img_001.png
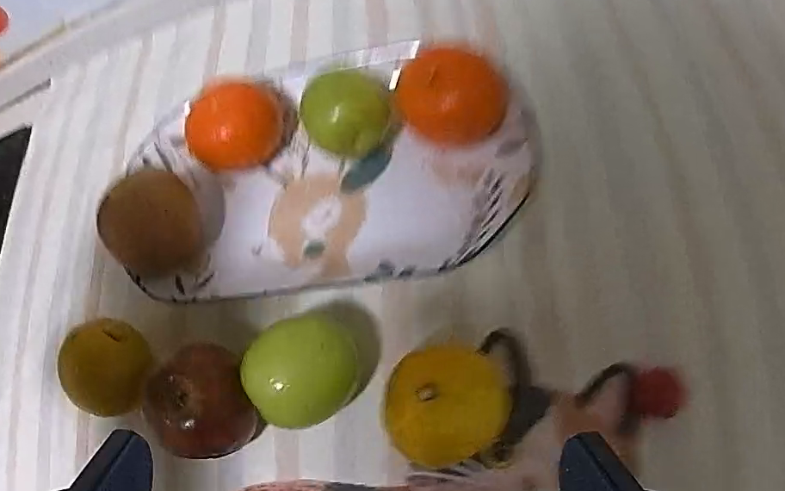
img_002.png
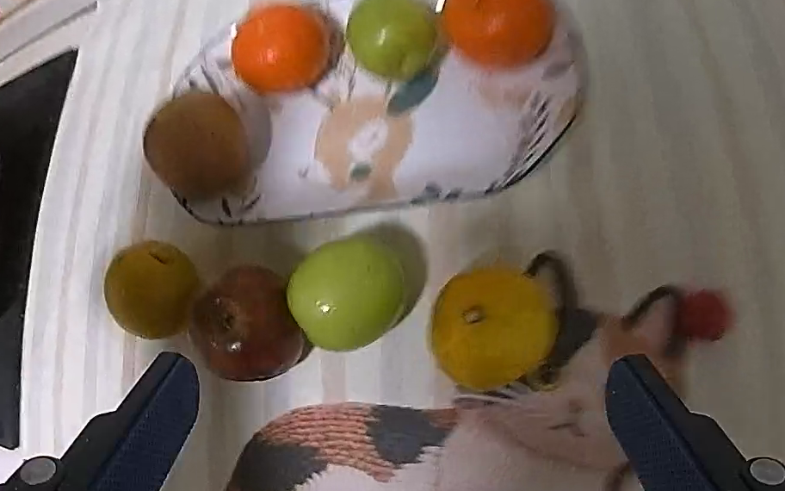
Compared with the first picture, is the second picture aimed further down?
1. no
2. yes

2.

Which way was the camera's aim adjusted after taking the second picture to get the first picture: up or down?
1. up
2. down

1.

